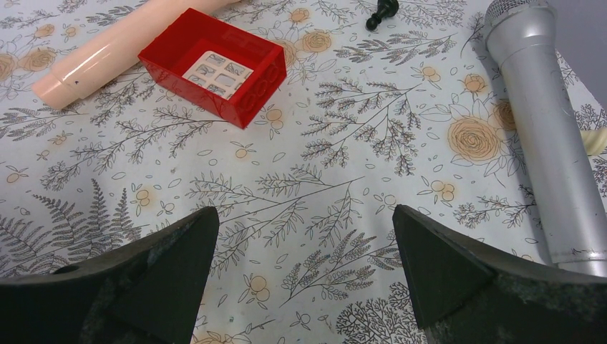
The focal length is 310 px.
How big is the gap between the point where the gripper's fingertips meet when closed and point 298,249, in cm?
6.6

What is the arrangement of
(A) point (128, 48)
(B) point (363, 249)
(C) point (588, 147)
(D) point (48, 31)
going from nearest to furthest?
(B) point (363, 249) → (C) point (588, 147) → (A) point (128, 48) → (D) point (48, 31)

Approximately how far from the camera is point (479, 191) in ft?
0.721

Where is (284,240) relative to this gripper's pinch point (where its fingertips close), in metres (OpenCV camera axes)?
(-0.014, 0.026, 0.060)

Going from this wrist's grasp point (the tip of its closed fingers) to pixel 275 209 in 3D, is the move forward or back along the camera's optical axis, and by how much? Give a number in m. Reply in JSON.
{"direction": "forward", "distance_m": 0.070}

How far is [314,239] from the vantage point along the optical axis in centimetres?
20.9

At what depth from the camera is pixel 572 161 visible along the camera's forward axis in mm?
193

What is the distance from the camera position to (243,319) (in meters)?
0.190

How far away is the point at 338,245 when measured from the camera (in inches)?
8.15

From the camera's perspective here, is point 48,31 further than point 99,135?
Yes

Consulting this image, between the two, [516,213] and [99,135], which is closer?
[516,213]

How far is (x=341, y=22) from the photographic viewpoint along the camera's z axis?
295 mm

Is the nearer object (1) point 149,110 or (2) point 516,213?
(2) point 516,213

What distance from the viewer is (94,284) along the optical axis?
0.212ft

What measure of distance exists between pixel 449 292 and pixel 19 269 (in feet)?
0.864

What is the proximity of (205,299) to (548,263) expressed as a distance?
222 mm

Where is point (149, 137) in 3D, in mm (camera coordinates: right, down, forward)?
(-125, -30, 247)

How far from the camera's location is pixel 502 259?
8.3 centimetres

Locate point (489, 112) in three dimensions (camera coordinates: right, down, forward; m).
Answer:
(0.147, -0.051, 0.247)

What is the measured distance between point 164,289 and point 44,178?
213 millimetres

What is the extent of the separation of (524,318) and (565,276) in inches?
0.63

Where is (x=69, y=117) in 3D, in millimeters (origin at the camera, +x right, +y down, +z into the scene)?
(-199, -49, 258)

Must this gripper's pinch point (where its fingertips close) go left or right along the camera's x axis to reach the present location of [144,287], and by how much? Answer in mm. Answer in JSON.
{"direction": "left", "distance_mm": 43}

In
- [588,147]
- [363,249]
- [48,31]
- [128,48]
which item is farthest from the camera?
[48,31]

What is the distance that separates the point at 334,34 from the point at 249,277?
0.225 m

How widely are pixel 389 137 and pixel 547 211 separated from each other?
114mm

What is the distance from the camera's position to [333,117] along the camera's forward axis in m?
0.250
